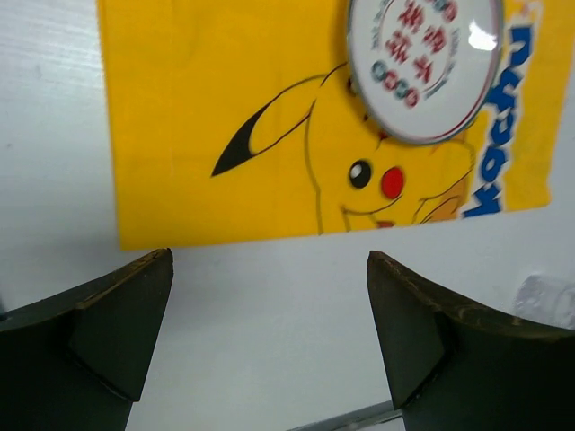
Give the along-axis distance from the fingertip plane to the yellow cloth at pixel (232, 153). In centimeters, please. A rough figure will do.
15 cm
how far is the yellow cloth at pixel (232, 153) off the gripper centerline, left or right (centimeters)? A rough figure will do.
Left 4 cm
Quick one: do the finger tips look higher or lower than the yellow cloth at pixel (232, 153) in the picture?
Lower
